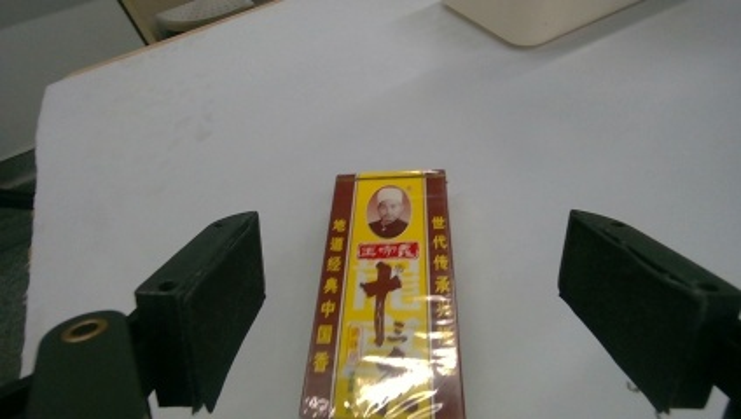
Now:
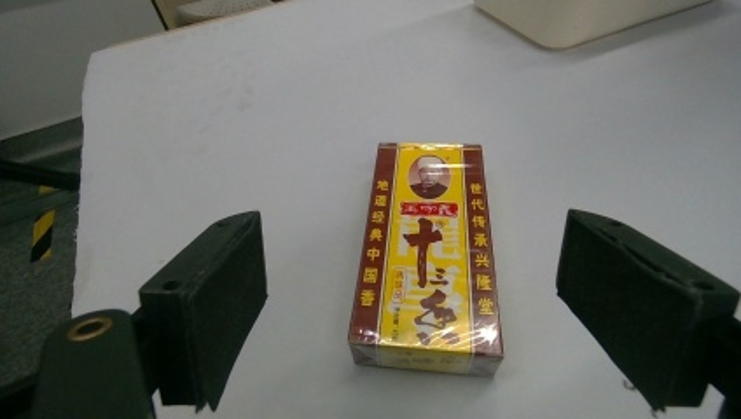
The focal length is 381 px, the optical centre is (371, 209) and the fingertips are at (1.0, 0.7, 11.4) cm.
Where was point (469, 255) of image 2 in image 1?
[429, 304]
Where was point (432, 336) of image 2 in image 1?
[389, 404]
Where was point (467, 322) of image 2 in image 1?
[426, 384]
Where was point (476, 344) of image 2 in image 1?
[436, 411]
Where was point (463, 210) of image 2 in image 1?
[425, 249]
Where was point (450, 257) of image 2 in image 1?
[409, 308]
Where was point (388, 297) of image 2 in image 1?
[343, 360]
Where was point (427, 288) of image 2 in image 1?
[384, 347]
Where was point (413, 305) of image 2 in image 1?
[369, 368]
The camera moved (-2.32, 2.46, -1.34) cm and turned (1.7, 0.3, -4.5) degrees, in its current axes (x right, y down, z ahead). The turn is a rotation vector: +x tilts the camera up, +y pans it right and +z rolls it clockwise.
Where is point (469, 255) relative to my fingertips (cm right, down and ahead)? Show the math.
In image 1: (429, 304)
Lens distortion: small
Corrected for the turn = (429, 304) rotated by (-1.7, -0.3, 4.5) degrees = (419, 320)
Disparity in y = 320 − 255 = 65 px
Pixels from centre = 320 − 209 = 111 px
Depth = (focal length × move down − pixels from centre × move ahead) ÷ disparity = (381 × 2.46 − 111 × (-1.34)) ÷ 65 = (937.26 − (-148.74)) ÷ 65 = 1086 ÷ 65 = 16.7 cm
Right of the camera = (x − centre x) × depth ÷ focal length = (469 − 371) × 16.7 ÷ 381 = 4.3 cm
Down from the camera = (y − centre y) × depth ÷ focal length = (255 − 209) × 16.7 ÷ 381 = 2.0 cm
From the fingertips = (right, down, depth) − fingertips = (4.3, 2.0, 16.7) − (1.0, 0.7, 11.4) = (3.3, 1.3, 5.3) cm
If I closed now, would that point be between the fingertips? no
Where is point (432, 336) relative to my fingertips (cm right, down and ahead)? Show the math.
In image 1: (389, 404)
Lens distortion: small
Corrected for the turn = (389, 404) rotated by (-1.7, -0.3, 4.5) degrees = (371, 419)
Disparity in y = 419 − 336 = 83 px
Pixels from centre = 419 − 209 = 210 px
Depth = (focal length × move down − pixels from centre × move ahead) ÷ disparity = (381 × 2.46 − 210 × (-1.34)) ÷ 83 = (937.26 − (-281.4)) ÷ 83 = 1218.66 ÷ 83 = 14.7 cm
Right of the camera = (x − centre x) × depth ÷ focal length = (432 − 371) × 14.7 ÷ 381 = 2.4 cm
Down from the camera = (y − centre y) × depth ÷ focal length = (336 − 209) × 14.7 ÷ 381 = 4.9 cm
From the fingertips = (right, down, depth) − fingertips = (2.4, 4.9, 14.7) − (1.0, 0.7, 11.4) = (1.4, 4.2, 3.3) cm
If I closed now, would that point be between the fingertips? no
